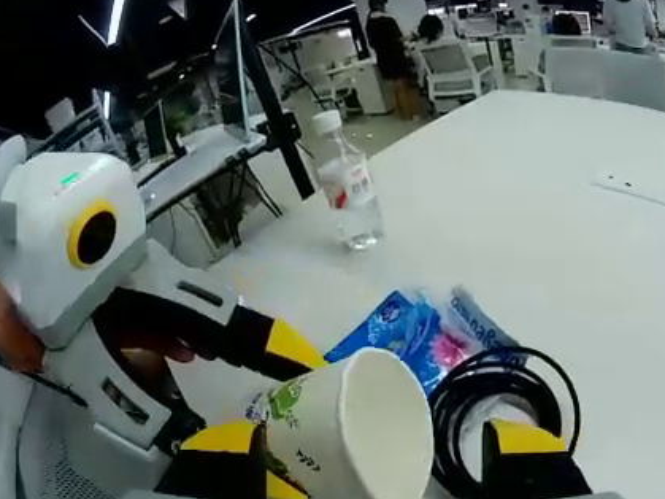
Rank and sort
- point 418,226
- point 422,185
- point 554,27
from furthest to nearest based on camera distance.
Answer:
point 554,27
point 422,185
point 418,226

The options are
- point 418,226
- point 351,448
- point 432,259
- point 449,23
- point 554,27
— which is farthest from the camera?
point 449,23

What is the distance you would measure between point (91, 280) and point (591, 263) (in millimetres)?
403

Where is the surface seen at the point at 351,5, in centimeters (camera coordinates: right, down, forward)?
(19.4, -394.0, 435.3)

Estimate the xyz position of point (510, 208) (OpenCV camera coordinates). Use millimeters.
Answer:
(234, -58, 399)

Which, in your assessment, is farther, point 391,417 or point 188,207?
point 188,207

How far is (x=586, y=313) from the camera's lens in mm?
233

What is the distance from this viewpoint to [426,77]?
9.060 ft

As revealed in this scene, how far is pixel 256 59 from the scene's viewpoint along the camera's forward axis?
1.846ft

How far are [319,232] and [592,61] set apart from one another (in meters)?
1.06

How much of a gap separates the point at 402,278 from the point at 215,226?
1.61 meters

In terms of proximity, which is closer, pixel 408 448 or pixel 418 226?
pixel 408 448

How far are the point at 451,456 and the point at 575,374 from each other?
12.1 centimetres

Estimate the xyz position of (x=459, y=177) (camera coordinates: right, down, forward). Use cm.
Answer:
(20.4, -12.1, 51.2)

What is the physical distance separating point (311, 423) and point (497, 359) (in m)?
0.18

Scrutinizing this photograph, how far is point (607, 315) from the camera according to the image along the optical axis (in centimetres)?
22.1

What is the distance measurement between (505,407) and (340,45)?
5448 mm

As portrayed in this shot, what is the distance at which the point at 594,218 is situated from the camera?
0.33 meters

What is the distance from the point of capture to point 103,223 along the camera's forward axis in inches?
4.24

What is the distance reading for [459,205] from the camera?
442mm

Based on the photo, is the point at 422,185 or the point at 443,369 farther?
the point at 422,185

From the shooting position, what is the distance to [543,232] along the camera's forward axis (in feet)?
1.11

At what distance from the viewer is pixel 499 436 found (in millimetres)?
76
